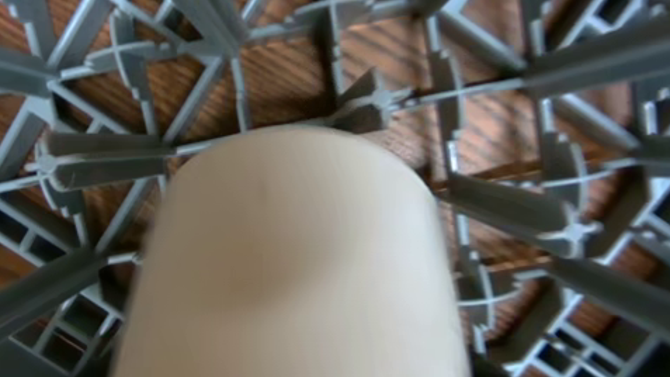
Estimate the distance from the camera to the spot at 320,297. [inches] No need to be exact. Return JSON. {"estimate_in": 3}
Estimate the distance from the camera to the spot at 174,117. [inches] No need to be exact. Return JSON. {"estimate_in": 7}
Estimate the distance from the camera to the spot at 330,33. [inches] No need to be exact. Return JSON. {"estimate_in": 6}
